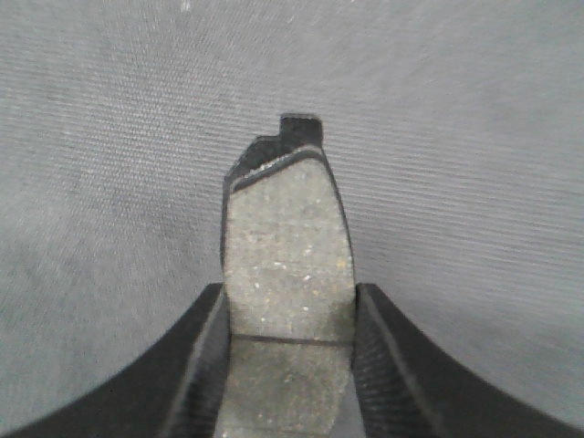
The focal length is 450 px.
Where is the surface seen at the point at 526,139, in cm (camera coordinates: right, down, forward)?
(9.9, -2.7, 19.1)

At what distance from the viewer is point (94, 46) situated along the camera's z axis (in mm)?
205

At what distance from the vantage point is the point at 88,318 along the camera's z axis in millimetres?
210

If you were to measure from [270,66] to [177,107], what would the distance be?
0.04 m

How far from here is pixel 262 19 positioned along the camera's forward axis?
0.20 metres

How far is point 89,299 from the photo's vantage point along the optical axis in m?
0.21

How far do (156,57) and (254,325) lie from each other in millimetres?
138

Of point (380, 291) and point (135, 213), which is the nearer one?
point (380, 291)

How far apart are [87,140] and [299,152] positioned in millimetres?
137

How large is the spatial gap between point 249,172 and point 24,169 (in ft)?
0.49

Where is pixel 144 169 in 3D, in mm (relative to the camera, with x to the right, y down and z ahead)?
(-66, -16, 205)

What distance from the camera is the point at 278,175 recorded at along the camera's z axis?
0.355 feet

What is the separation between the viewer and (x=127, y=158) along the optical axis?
8.07 inches

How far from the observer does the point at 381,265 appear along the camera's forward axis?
19.7 centimetres

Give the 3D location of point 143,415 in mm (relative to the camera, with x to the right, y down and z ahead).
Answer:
(-24, 35, 75)

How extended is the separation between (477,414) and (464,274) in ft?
0.42

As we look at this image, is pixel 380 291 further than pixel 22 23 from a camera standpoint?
No

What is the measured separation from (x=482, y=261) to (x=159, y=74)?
163mm

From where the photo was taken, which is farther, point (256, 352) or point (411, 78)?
point (411, 78)

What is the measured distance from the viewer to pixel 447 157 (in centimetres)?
19.3

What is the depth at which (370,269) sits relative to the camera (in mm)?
198
